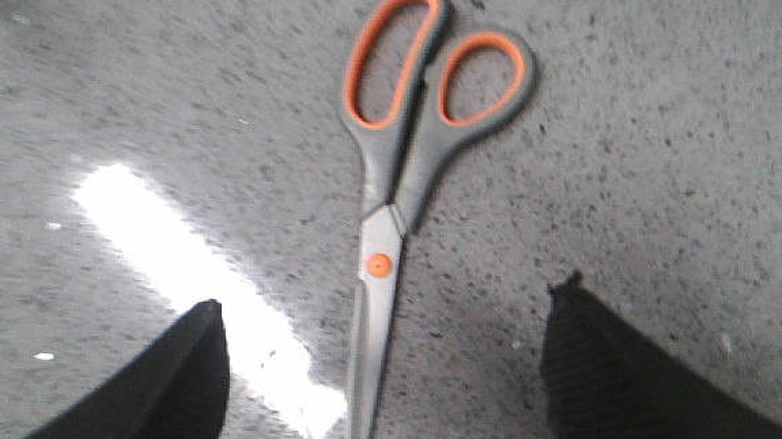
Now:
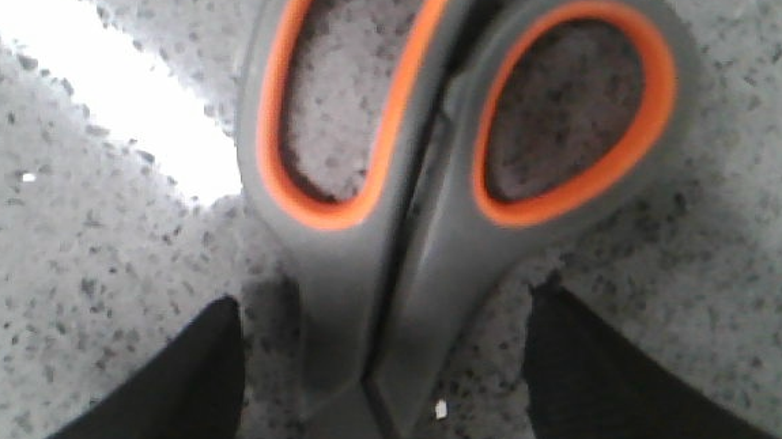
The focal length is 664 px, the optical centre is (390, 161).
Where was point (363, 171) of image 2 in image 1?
[389, 109]
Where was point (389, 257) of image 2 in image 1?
[402, 142]
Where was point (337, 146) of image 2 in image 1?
[379, 104]
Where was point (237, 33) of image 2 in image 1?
[337, 59]
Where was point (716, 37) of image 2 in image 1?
[551, 55]
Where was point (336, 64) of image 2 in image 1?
[380, 71]
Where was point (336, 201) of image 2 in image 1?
[377, 122]
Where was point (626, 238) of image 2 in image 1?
[518, 146]
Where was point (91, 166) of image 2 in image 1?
[273, 116]
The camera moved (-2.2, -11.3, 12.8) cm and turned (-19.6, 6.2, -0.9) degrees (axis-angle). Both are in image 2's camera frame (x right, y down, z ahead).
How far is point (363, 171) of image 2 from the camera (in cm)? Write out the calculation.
Same point in image 1: (389, 109)
Lens distortion: small
With the camera's turn undone = (389, 109) rotated by (19.6, -6.2, 0.9) degrees = (316, -138)
Shift in y = -138 − 171 = -309 px
Pixels from centre = -138 − 161 = -299 px
Depth = (focal length × move down − pixels from centre × move ahead) ÷ shift = (664 × (-11.3) − (-299) × 12.8) ÷ (-309) = (-7503.2 − (-3827.2)) ÷ (-309) = -3676 ÷ (-309) = 11.9 cm
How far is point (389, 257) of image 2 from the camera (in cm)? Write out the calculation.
Same point in image 1: (402, 142)
Lens distortion: small
With the camera's turn undone = (402, 142) rotated by (19.6, -6.2, 0.9) degrees = (330, -98)
Shift in y = -98 − 257 = -355 px
Pixels from centre = -98 − 161 = -259 px
Depth = (focal length × move down − pixels from centre × move ahead) ÷ shift = (664 × (-11.3) − (-259) × 12.8) ÷ (-355) = (-7503.2 − (-3315.2)) ÷ (-355) = -4188 ÷ (-355) = 11.8 cm
